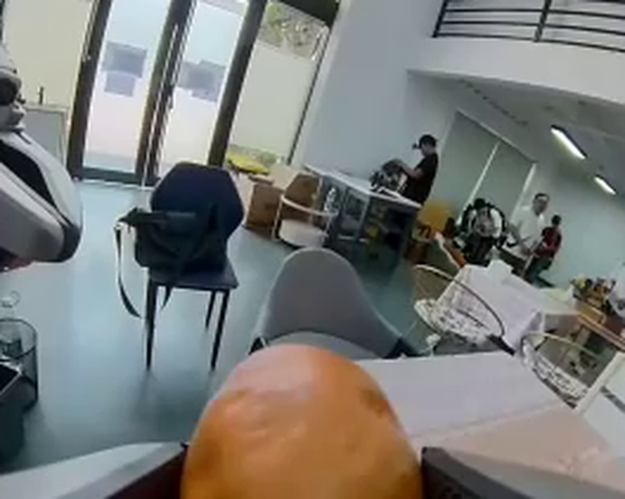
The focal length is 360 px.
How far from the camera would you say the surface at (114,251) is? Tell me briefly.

Relative to the camera, the surface at (114,251) sits at a depth of 7.7 ft.

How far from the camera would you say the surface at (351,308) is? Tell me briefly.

Relative to the camera, the surface at (351,308) sits at a depth of 3.7 ft.

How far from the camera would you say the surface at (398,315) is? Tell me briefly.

Relative to the camera, the surface at (398,315) sits at a depth of 9.6 ft.

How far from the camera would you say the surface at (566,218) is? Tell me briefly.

Relative to the camera, the surface at (566,218) sits at a depth of 19.1 ft.

